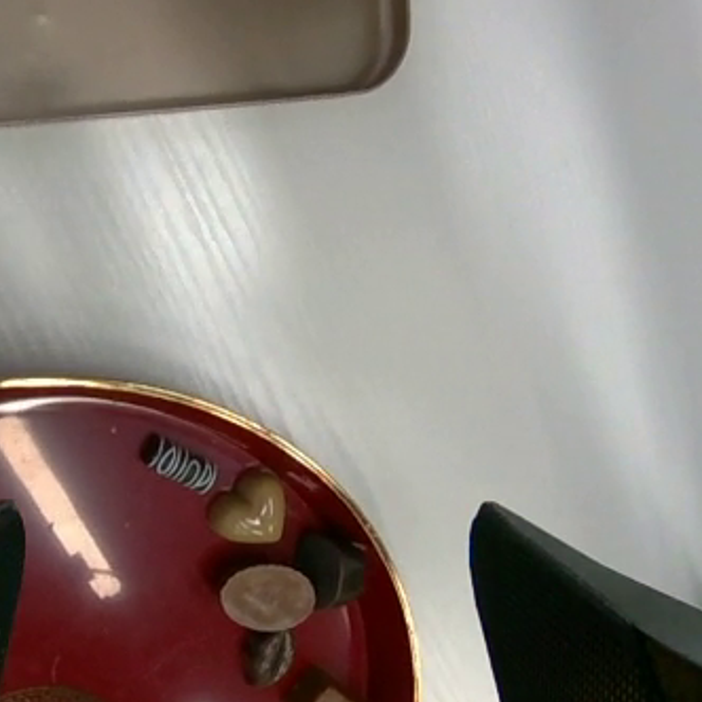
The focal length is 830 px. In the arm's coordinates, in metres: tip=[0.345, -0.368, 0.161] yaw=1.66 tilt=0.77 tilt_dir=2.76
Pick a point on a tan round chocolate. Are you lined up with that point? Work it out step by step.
Tan round chocolate: pixel (269, 599)
Spot straight below the gripper: (90, 401)
Gap right in the picture ≈ 0.062 m
Gap up in the picture ≈ -0.078 m
Picture right, in the arm's axes = (cos(yaw), sin(yaw)) = (cos(1.66), sin(1.66)) = (-0.089, 0.996)
Picture up, in the arm's axes = (-sin(yaw), cos(yaw)) = (-0.996, -0.089)
Move = gap right × picture right + gap up × picture up = 0.062 × (-0.089, 0.996) + (-0.078) × (-0.996, -0.089) = (0.072, 0.069) m
Target = tip + move = (0.345, -0.368) + (0.072, 0.069) = (0.417, -0.299) m
Distance to move = √(0.072² + 0.069²) = 0.100 m
Lined up (within 0.02 m)? 0.100 ≥ 0.02, so no
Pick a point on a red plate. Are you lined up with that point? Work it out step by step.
Red plate: pixel (123, 669)
Spot straight below the gripper: (90, 401)
Gap right in the picture ≈ 0.012 m
Gap up in the picture ≈ -0.103 m
Picture right, in the arm's axes = (cos(yaw), sin(yaw)) = (cos(1.66), sin(1.66)) = (-0.089, 0.996)
Picture up, in the arm's axes = (-sin(yaw), cos(yaw)) = (-0.996, -0.089)
Move = gap right × picture right + gap up × picture up = 0.012 × (-0.089, 0.996) + (-0.103) × (-0.996, -0.089) = (0.102, 0.021) m
Target = tip + move = (0.345, -0.368) + (0.102, 0.021) = (0.447, -0.347) m
Distance to move = √(0.102² + 0.021²) = 0.104 m
Lined up (within 0.02 m)? 0.104 ≥ 0.02, so no
